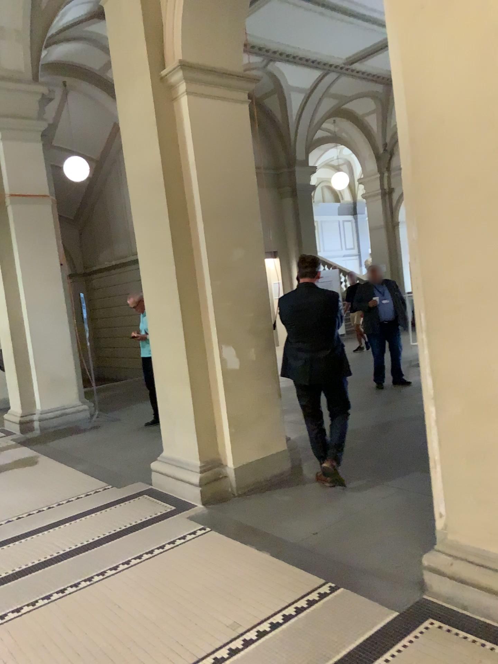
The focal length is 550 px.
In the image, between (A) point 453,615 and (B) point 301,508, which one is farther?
(B) point 301,508

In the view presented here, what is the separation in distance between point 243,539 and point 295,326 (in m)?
1.50

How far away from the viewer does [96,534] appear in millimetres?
3756

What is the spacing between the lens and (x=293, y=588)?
9.19 ft

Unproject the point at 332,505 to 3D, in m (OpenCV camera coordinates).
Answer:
(0.57, 1.21, 3.81)

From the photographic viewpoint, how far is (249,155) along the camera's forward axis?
14.4 feet

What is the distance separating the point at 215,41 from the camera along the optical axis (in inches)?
164

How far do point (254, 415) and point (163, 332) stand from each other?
3.21ft

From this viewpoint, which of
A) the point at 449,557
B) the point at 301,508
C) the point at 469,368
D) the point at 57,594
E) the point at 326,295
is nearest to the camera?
the point at 469,368

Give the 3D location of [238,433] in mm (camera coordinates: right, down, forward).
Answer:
(-89, 806, 4320)

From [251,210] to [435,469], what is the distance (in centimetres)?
260

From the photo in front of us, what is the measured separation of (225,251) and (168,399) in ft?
4.14

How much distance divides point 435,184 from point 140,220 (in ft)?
8.66

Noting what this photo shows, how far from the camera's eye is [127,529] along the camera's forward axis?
379 cm

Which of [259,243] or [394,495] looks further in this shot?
[259,243]

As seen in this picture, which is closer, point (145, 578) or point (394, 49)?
point (394, 49)

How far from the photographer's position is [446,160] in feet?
7.66

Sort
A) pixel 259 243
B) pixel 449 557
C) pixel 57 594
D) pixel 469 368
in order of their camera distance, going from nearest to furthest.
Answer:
1. pixel 469 368
2. pixel 449 557
3. pixel 57 594
4. pixel 259 243

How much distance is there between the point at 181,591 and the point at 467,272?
2128 mm

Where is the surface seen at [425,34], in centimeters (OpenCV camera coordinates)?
(75, -127, 237)

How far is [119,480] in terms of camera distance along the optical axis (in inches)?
194

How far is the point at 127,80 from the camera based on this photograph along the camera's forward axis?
4.23 meters

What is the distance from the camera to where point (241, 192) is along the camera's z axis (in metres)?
4.34
